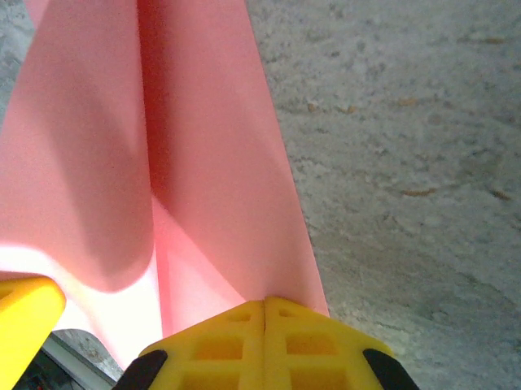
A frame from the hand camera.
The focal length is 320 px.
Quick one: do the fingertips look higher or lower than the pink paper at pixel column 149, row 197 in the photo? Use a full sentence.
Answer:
The fingertips are lower in the photo.
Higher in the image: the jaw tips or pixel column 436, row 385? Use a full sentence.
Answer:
The jaw tips are higher in the image.
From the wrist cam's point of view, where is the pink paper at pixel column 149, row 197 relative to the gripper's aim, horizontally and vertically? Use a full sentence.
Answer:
Pointing the fingers straight at the pink paper calls for a shift of 3.8 cm left and 2.7 cm up.
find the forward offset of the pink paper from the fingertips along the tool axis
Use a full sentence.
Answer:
Depth-wise, along the approach, the pink paper lies in front of the fingers by 2.5 cm.
